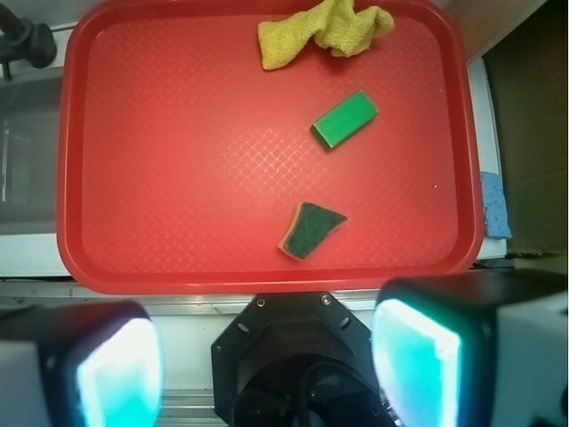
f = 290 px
distance camera to the red tray at (160, 178): 293 millimetres
depth of the green block at (344, 119): 284 millimetres
distance from camera to pixel (108, 220): 289 millimetres
camera depth of pixel (418, 211): 297 millimetres
pixel (478, 105) depth value: 314 millimetres
spatial distance the red tray at (160, 178) to the green block at (344, 119): 191 millimetres
sensor-to-pixel (91, 269) distance: 280 millimetres
estimated depth of pixel (117, 222): 289 millimetres
